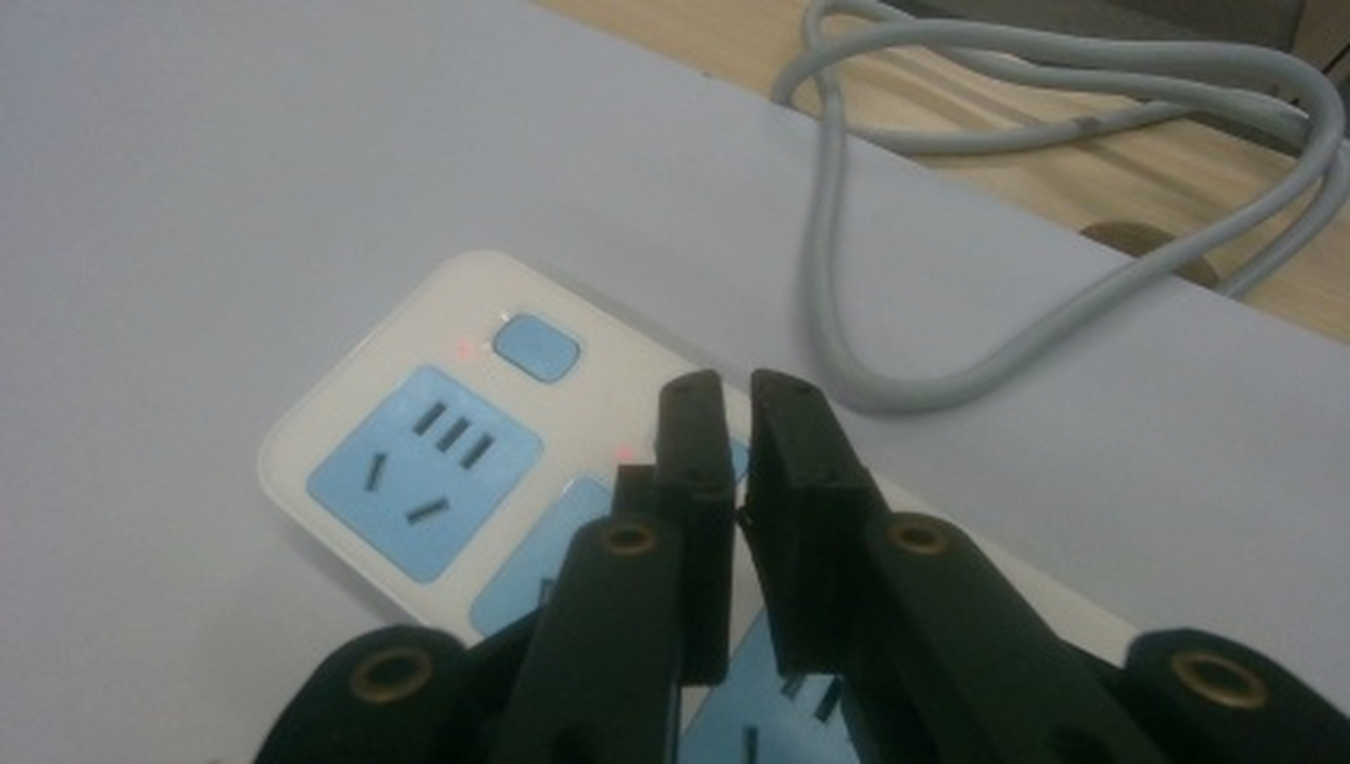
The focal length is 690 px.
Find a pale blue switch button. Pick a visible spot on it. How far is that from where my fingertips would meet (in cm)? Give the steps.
Where the fingertips would meet: at (728, 422), depth ≈ 11.2 cm
Pale blue switch button: at (536, 345), depth ≈ 14.7 cm
Ahead = object depth - fingertip depth = 14.7 - 11.2 = 3.5 cm
Right of the fingertips ≈ -3.8 cm
Down from the fingertips ≈ -1.4 cm
Straight-line distance = √(ahead² + right² + down²) = √(3.5² + (-3.8)² + (-1.4)²) = 5.4 cm
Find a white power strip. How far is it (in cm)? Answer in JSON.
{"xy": [383, 463], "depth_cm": 13.4}
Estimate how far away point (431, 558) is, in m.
0.125
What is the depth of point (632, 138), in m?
0.217
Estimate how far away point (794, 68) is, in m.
0.217
